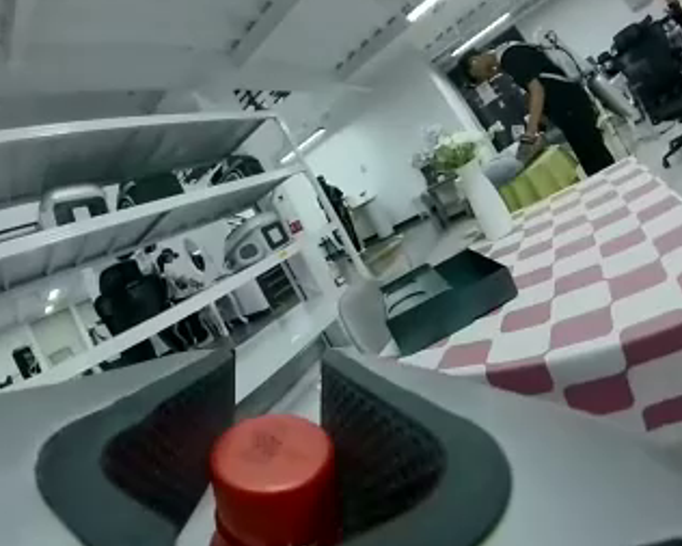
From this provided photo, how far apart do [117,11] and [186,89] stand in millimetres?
951

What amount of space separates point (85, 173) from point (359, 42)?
3.967m

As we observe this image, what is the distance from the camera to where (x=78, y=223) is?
0.940 m

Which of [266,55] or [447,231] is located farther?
[447,231]

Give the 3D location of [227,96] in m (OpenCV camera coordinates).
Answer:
(-0.988, -1.564, 2.492)

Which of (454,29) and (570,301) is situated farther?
(454,29)

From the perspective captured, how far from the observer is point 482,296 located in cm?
62.0

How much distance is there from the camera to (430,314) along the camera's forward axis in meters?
0.631

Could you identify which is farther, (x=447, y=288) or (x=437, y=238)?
(x=437, y=238)

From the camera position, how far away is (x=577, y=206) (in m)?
0.816

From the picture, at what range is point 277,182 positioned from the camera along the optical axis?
211.7 centimetres

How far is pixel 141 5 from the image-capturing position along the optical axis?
1.462m

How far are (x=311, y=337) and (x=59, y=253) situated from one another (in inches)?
49.19

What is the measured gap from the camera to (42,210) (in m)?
1.008

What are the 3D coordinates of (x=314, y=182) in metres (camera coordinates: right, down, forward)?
(-0.168, -0.588, 2.077)

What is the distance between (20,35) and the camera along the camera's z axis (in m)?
0.925

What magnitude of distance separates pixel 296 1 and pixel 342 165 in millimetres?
3606

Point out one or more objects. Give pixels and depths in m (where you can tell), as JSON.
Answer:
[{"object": "bottle", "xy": [268, 497]}, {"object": "box", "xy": [447, 298], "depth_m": 0.624}]
